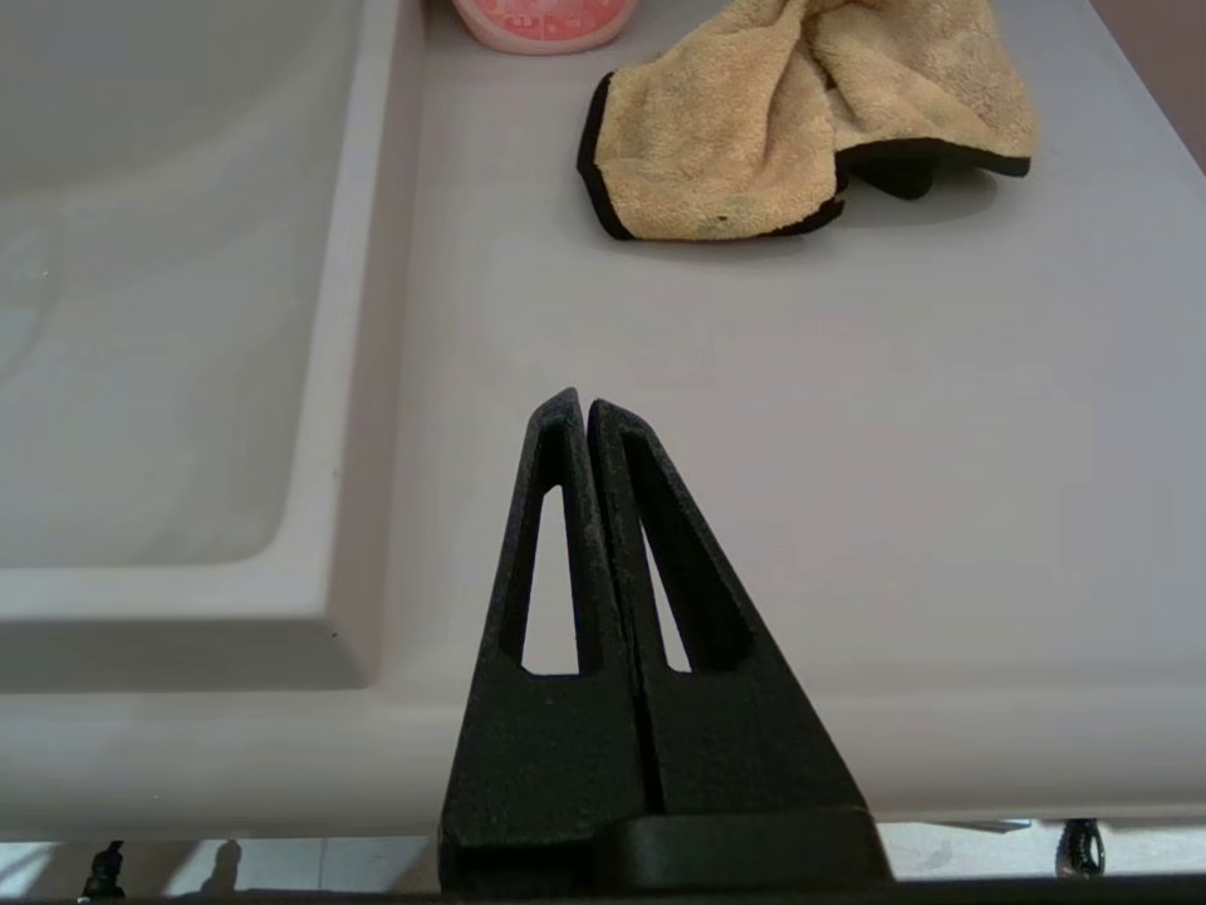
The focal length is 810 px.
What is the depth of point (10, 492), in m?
0.322
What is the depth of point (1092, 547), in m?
0.256
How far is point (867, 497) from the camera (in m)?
0.268
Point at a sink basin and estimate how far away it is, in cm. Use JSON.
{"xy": [58, 498], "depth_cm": 31.7}
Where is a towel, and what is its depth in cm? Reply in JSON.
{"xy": [812, 92], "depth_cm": 32.1}
